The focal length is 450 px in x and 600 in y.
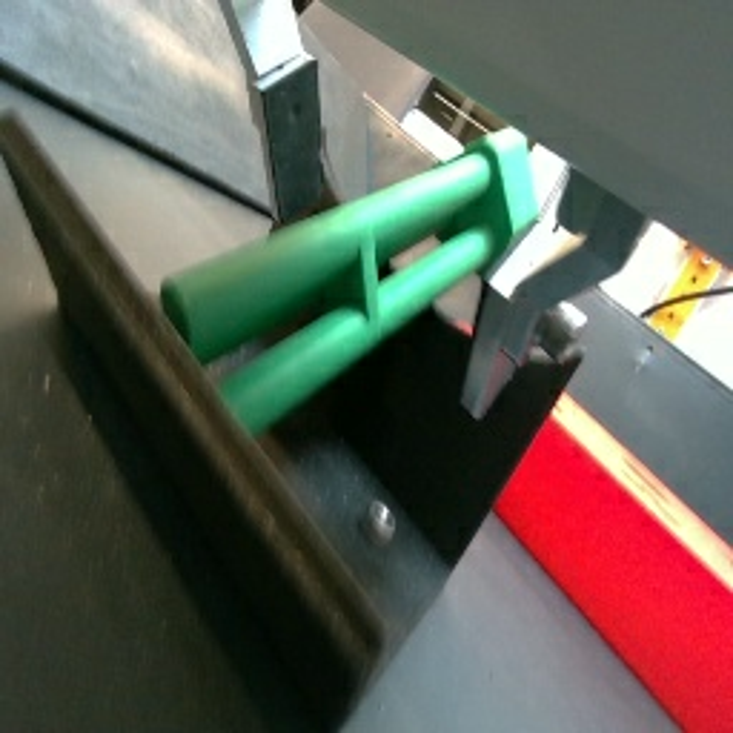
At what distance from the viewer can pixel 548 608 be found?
0.641 ft

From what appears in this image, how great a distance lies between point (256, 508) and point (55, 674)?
3.7cm

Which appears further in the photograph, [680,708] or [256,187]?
[256,187]

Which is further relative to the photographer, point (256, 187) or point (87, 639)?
point (256, 187)

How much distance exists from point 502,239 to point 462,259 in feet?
0.074

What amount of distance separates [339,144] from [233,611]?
532 millimetres

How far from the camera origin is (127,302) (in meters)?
0.078

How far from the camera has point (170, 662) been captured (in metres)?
0.080

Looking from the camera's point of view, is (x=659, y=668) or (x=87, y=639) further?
(x=659, y=668)

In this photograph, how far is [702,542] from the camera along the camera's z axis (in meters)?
0.245

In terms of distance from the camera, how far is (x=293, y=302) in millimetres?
107

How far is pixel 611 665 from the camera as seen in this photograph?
7.65 inches

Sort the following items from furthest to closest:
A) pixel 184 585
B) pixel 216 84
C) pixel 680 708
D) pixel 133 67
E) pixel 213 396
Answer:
1. pixel 216 84
2. pixel 133 67
3. pixel 680 708
4. pixel 184 585
5. pixel 213 396

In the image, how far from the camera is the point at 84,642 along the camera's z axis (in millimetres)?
73

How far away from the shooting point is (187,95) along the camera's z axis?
0.342 m

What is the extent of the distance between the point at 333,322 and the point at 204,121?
292 millimetres

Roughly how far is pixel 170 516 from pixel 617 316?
541 mm

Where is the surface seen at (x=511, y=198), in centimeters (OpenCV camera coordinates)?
(5.7, -4.7, 16.6)

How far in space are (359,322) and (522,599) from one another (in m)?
0.121

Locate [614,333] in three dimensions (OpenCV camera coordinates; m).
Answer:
(0.296, -0.028, 0.513)

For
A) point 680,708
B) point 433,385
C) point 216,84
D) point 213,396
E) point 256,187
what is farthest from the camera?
point 256,187

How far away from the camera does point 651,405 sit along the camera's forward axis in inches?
19.29

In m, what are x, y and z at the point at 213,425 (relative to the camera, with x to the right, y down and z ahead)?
(-0.022, 0.007, 0.069)
